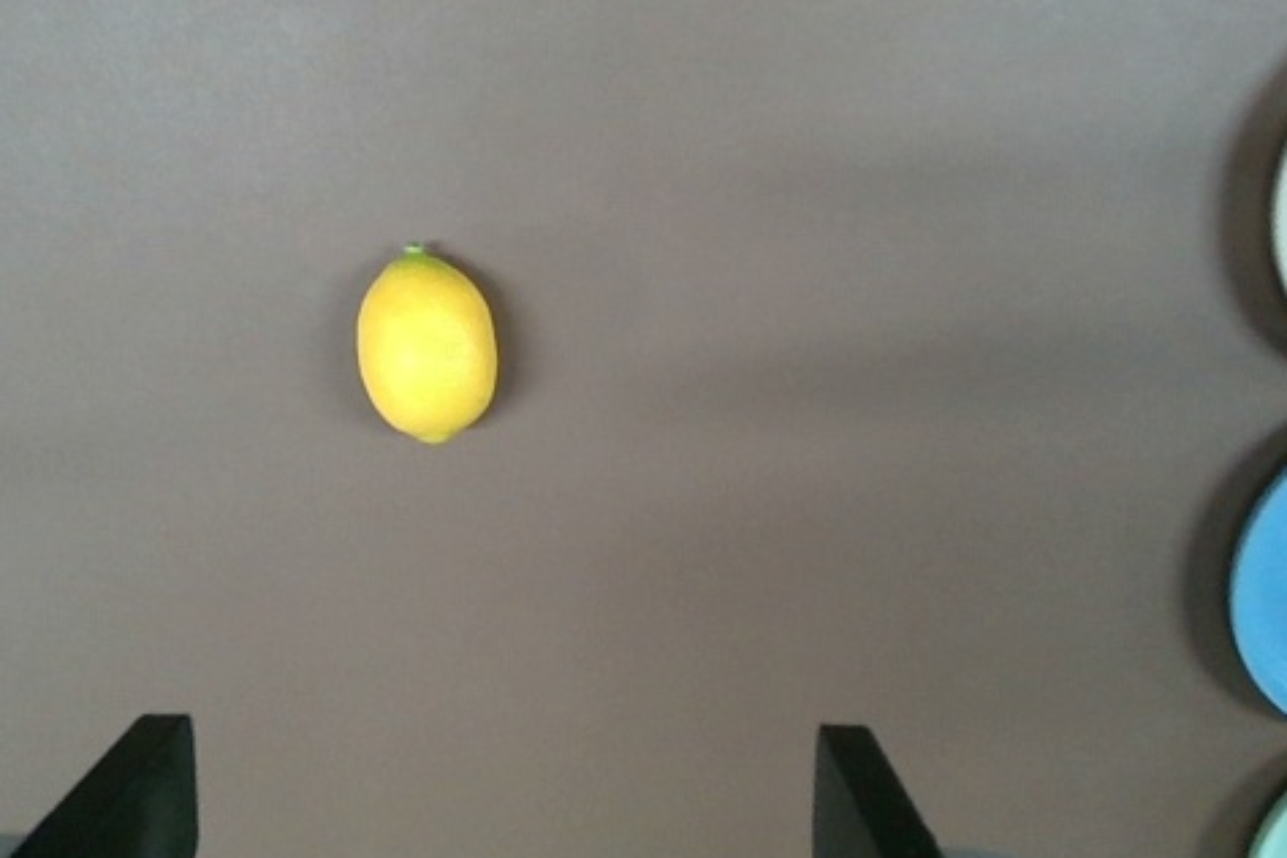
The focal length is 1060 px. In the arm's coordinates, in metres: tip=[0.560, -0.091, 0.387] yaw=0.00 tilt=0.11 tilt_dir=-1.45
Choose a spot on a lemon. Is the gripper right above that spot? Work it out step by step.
Lemon: at (427, 348)
Spot straight below the gripper: (542, 358)
Gap right in the picture ≈ -0.050 m
Gap up in the picture ≈ 0.015 m
Picture right, in the arm's axes = (cos(yaw), sin(yaw)) = (cos(0.00), sin(0.00)) = (1.000, 0.000)
Picture up, in the arm's axes = (-sin(yaw), cos(yaw)) = (0.000, 1.000)
Move = gap right × picture right + gap up × picture up = -0.050 × (1.000, 0.000) + 0.015 × (0.000, 1.000) = (-0.050, 0.015) m
Target = tip + move = (0.560, -0.091) + (-0.050, 0.015) = (0.510, -0.076) m
Length of the move = √((-0.050)² + 0.015²) = 0.052 m
Lined up (within 0.02 m)? 0.052 ≥ 0.02, so no
